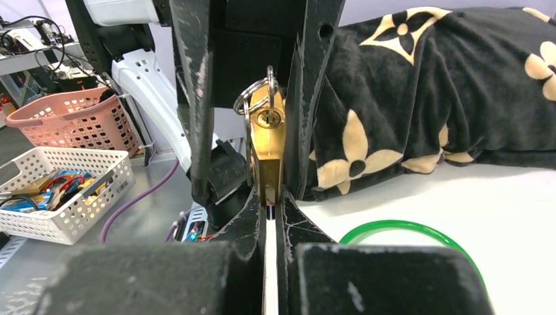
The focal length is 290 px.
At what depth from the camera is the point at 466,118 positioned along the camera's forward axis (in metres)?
0.481

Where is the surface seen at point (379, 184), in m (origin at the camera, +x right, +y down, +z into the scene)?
(0.192, 0.052, 0.551)

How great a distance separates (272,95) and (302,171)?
1.64 inches

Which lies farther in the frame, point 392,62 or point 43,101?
point 43,101

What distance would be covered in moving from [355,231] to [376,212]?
7.0cm

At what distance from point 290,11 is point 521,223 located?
0.479 m

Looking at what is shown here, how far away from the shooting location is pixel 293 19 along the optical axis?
0.160 meters

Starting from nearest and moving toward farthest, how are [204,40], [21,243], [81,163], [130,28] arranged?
[204,40], [130,28], [21,243], [81,163]

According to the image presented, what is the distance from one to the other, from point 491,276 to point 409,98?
27.4 cm

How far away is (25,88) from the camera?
331.8 centimetres

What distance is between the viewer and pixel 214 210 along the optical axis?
0.466 metres

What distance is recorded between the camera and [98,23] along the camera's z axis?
0.385m

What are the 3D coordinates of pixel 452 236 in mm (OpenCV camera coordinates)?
(258, 117, 430)

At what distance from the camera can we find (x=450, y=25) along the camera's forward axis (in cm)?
48.9

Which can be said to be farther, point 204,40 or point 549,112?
point 549,112

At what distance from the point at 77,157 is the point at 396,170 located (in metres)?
0.728

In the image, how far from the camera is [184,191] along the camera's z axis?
0.631m

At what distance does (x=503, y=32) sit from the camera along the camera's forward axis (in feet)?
1.582

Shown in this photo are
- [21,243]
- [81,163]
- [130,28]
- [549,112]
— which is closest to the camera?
[130,28]

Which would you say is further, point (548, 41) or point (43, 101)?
point (43, 101)

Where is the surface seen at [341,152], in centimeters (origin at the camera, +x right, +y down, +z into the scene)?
(10.3, -0.8, 47.2)

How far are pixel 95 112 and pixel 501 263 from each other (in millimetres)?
830

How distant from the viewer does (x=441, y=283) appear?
0.032m
